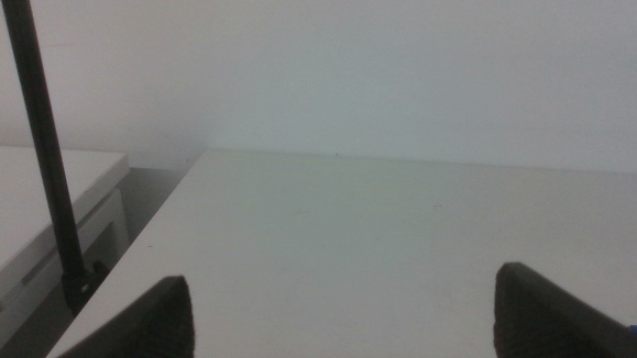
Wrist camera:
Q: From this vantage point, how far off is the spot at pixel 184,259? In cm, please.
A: 43.9cm
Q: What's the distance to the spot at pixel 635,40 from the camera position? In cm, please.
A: 54.5cm
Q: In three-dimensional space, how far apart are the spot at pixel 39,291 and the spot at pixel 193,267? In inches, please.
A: 6.6in
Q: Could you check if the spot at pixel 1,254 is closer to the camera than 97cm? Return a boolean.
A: True
